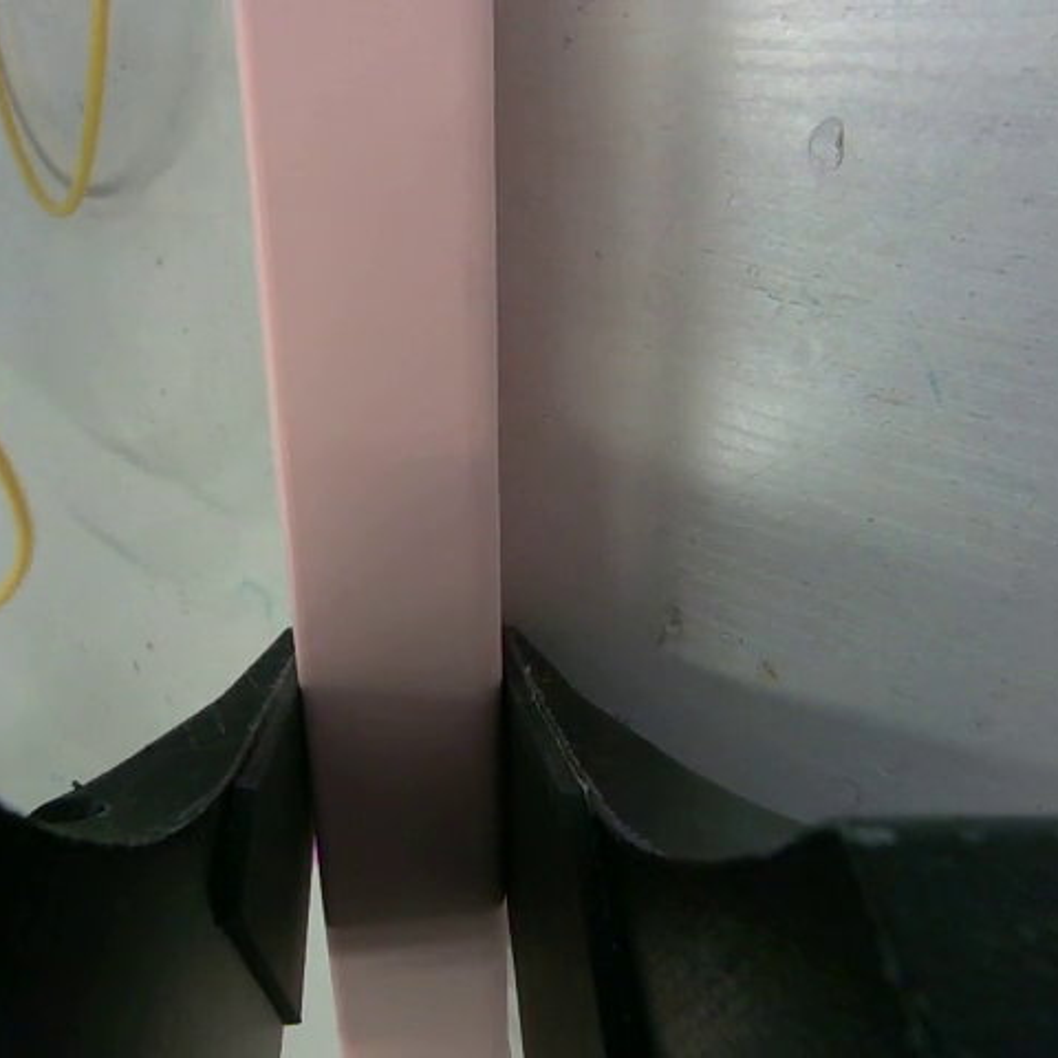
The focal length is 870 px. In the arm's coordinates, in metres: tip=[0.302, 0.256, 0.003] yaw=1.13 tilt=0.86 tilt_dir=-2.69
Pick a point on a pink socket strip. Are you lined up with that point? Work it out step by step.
Pink socket strip: pixel (369, 93)
Where the gripper would land, going straight down: (444, 629)
Offset right in the image ≈ 0.019 m (measured parallel to the ground, though from here the point appears left of the landing spot)
Offset up in the image ≈ 0.082 m
Image right, in the arm's axes = (cos(yaw), sin(yaw)) = (cos(1.13), sin(1.13)) = (0.427, 0.904)
Image up, in the arm's axes = (-sin(yaw), cos(yaw)) = (-0.904, 0.427)
Move = offset right * image right + offset up * image up = 0.019 * (0.427, 0.904) + 0.082 * (-0.904, 0.427) = (-0.066, 0.052) m
New position = tip + move = (0.302, 0.256) + (-0.066, 0.052) = (0.236, 0.308) m
Distance to move = sqrt((-0.066)^2 + 0.052^2) = 0.084 m
Lined up (within 0.02 m)? 0.084 >= 0.02, so no
